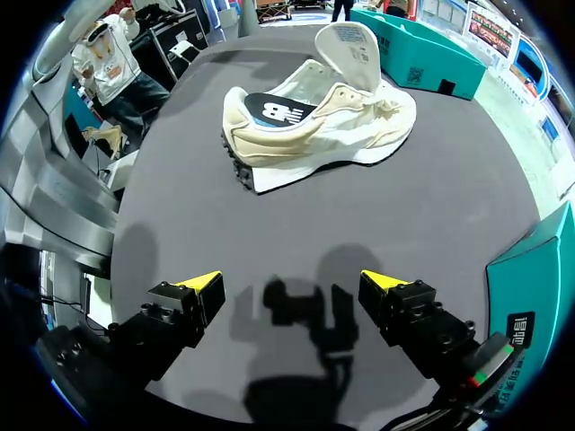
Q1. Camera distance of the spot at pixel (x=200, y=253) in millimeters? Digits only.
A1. 217

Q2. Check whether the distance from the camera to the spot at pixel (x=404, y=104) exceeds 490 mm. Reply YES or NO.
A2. NO

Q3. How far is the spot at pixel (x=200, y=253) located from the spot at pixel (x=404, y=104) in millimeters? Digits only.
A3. 343

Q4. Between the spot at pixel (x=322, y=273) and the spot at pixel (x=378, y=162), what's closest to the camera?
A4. spot at pixel (x=322, y=273)

